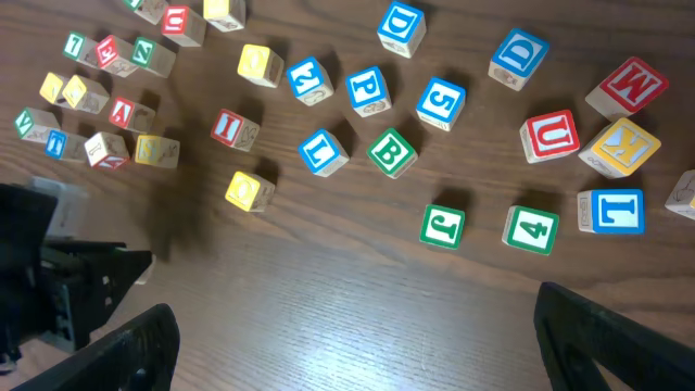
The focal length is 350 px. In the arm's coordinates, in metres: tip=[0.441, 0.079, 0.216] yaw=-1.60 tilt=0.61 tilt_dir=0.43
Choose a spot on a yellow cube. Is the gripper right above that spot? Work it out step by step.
Yellow cube: pixel (250, 190)
Going straight down, the gripper lands at: (420, 261)
Gap right in the image ~ -0.151 m
Gap up in the image ~ 0.063 m
Image right, in the arm's axes = (cos(yaw), sin(yaw)) = (cos(-1.60), sin(-1.60)) = (-0.029, -1.000)
Image up, in the arm's axes = (-sin(yaw), cos(yaw)) = (1.000, -0.029)
Move = gap right * image right + gap up * image up = -0.151 * (-0.029, -1.000) + 0.063 * (1.000, -0.029) = (0.067, 0.149) m
New position = tip + move = (0.441, 0.079) + (0.067, 0.149) = (0.508, 0.228) m
Distance to move = sqrt(0.067**2 + 0.149**2) = 0.163 m
Lined up (within 0.02 m)? 0.163 >= 0.02, so no
